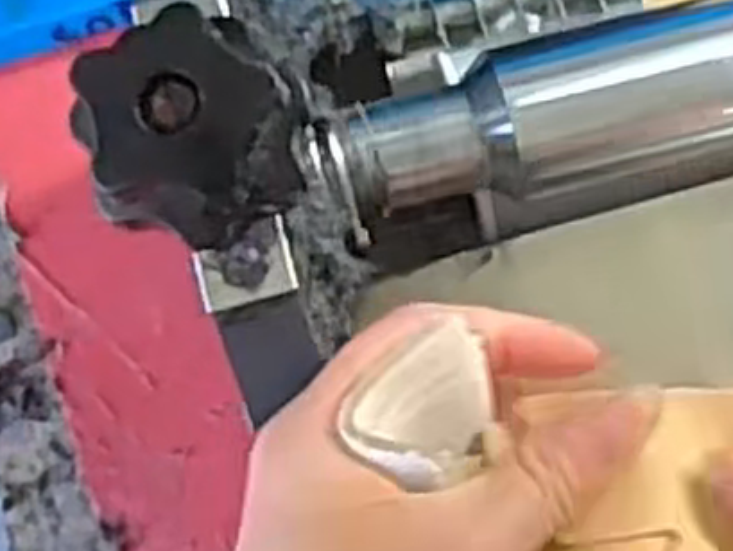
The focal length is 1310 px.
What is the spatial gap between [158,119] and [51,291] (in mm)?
344

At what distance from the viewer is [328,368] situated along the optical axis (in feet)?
0.969

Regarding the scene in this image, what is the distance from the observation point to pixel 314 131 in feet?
1.086

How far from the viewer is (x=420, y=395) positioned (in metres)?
0.290

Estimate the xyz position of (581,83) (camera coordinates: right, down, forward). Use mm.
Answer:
(56, -50, 339)

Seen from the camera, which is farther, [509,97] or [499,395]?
[509,97]

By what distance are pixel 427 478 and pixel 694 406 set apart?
0.066 m

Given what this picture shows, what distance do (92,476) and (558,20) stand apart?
0.281 m

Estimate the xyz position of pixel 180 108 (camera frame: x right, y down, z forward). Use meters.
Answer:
(-0.034, -0.030, 0.242)

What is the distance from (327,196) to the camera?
1.078 ft

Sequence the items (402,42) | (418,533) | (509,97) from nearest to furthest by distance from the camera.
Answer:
(418,533) < (509,97) < (402,42)

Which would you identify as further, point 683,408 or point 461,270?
point 461,270

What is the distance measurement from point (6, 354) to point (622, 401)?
13.90 inches

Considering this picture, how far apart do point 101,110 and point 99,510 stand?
34.8 cm

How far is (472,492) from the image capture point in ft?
0.899

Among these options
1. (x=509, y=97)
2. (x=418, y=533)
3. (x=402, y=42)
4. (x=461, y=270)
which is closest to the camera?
(x=418, y=533)

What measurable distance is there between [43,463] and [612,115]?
0.322m

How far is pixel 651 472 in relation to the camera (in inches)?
11.54

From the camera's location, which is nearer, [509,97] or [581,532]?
[581,532]

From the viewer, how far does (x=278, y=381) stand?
300 millimetres

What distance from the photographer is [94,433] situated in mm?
564

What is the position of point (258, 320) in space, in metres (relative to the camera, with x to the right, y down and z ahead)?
(-0.023, 0.010, 0.295)

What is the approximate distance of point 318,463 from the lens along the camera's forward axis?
0.914ft
